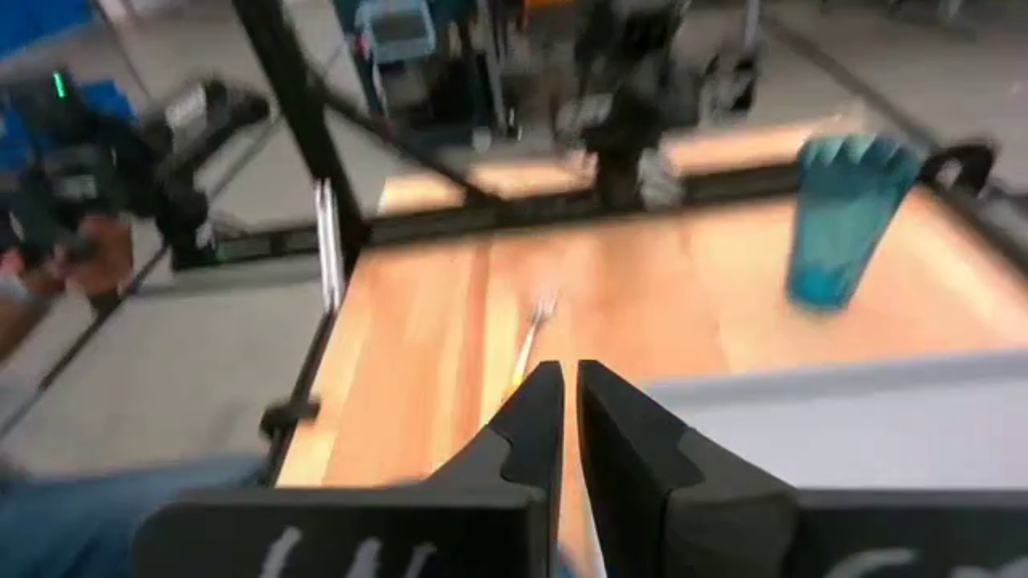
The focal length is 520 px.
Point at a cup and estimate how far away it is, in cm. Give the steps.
Pixel: (844, 217)
Edges: (787, 293), (874, 136)
Span in pixels = √((874 - 787)² + (293 - 136)²) = 179 px
Physical span ≈ 16.1 cm
Distance from the camera = focal length × physical span / span in pixels = 520 × 16.1 / 179 = 46.8 cm
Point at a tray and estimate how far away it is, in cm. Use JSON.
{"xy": [836, 418], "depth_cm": 41.7}
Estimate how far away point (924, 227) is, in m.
0.57
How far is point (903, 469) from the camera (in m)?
0.38
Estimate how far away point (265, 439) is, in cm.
50.2
